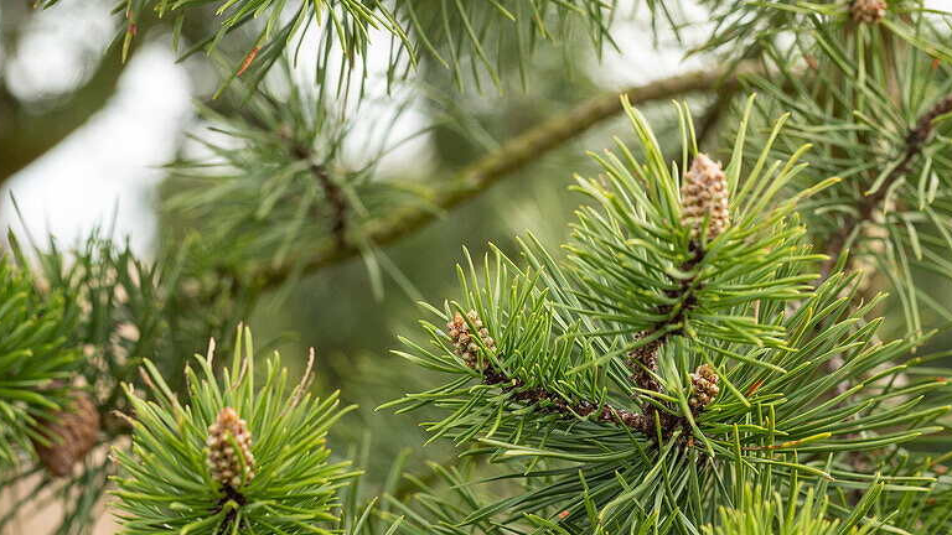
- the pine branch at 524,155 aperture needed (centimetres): 1.4
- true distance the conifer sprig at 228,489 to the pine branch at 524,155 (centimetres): 37.1
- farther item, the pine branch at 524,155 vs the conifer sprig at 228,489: pine branch
